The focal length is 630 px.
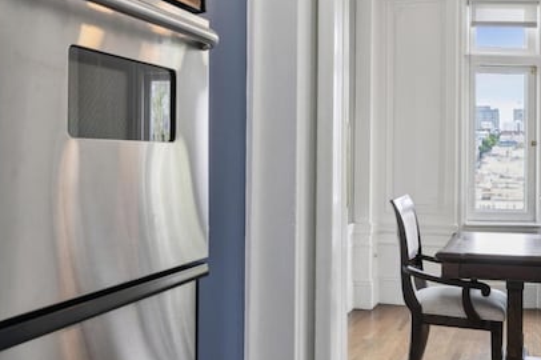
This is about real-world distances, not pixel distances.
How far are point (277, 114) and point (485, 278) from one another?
72.9 inches

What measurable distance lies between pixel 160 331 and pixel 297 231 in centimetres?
56

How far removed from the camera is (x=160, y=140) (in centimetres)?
128

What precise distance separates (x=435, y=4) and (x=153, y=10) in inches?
171

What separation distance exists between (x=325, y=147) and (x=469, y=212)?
3.80 metres

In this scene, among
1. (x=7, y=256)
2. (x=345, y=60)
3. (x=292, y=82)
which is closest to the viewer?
(x=7, y=256)

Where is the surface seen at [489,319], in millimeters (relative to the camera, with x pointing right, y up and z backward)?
(1100, -699, -3138)

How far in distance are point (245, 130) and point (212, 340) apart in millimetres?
557

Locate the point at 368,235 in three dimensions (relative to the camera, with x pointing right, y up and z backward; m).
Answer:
(0.78, -0.44, -5.04)

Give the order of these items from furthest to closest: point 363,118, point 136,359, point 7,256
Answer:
point 363,118 → point 136,359 → point 7,256

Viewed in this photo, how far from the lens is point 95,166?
107 centimetres

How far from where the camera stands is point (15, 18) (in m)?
0.91

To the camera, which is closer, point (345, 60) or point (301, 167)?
point (301, 167)

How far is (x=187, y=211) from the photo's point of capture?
1363mm

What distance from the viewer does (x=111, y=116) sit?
1140 millimetres

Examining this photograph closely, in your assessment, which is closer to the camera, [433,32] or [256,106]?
[256,106]

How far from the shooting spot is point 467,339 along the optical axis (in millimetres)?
4217

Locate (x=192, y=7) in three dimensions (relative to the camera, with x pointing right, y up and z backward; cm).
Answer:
(-17, 38, -139)

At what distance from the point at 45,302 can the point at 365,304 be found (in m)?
4.30

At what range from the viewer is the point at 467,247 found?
132 inches

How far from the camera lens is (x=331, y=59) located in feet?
5.98

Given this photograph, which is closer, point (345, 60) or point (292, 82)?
point (292, 82)

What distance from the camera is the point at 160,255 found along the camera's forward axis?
50.2 inches
